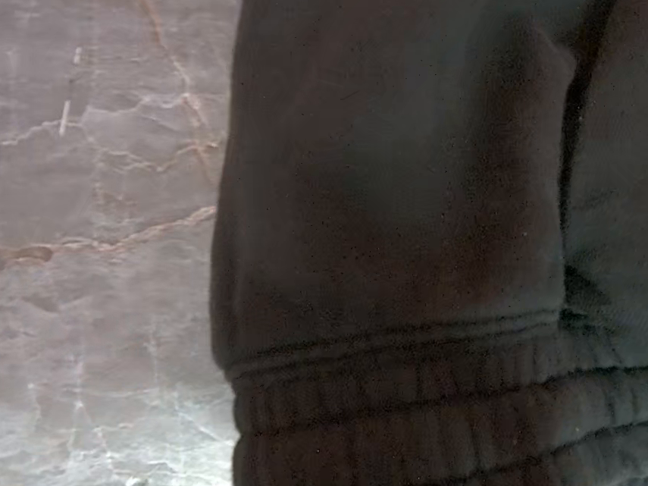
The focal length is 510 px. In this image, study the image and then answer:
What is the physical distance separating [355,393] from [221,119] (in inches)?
3.83

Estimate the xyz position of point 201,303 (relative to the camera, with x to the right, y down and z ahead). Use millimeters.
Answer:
(-37, 19, 174)

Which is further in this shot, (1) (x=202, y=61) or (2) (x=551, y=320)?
(1) (x=202, y=61)

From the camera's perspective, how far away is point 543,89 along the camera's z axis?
0.416ft

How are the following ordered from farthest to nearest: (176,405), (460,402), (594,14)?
(176,405) > (594,14) > (460,402)

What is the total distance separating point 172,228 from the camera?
0.576 ft

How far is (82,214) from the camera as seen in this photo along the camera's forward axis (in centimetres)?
17.8

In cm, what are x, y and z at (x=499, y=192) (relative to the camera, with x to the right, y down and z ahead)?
(4.4, -1.2, 12.2)

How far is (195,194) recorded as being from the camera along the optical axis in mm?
175

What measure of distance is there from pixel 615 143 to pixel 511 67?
0.033 metres

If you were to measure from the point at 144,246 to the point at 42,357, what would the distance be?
0.043 meters

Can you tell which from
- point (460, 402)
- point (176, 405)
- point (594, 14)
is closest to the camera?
point (460, 402)

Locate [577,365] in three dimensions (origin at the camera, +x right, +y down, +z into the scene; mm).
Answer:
(67, 30, 123)

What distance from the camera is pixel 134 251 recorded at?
176 mm

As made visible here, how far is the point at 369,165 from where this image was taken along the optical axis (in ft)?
0.426

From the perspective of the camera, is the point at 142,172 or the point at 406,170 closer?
the point at 406,170

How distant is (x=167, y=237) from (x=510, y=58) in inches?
4.53

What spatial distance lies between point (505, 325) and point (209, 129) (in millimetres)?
111

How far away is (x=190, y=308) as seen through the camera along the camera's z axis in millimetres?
174

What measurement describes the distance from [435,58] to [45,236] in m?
0.128

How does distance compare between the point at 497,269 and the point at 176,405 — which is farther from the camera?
the point at 176,405

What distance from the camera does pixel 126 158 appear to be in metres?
0.178

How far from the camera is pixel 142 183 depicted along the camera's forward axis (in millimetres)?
177
